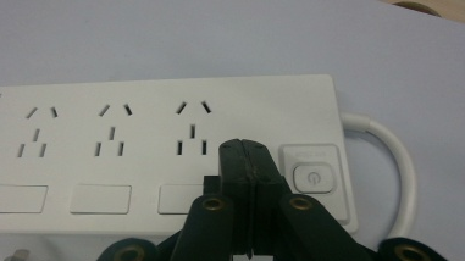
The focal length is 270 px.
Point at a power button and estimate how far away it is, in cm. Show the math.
Pixel: (313, 175)
Opposite edges: (293, 178), (333, 178)
Size in the image = 333 − 293 = 40 px
Physical size ≈ 1.9 cm
Depth = focal length × physical size ÷ size in the image = 270 × 1.9 ÷ 40 = 12.8 cm
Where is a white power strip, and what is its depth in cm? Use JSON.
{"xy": [88, 156], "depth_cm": 13.9}
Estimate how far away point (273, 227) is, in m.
0.07
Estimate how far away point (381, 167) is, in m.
0.15
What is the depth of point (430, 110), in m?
0.16
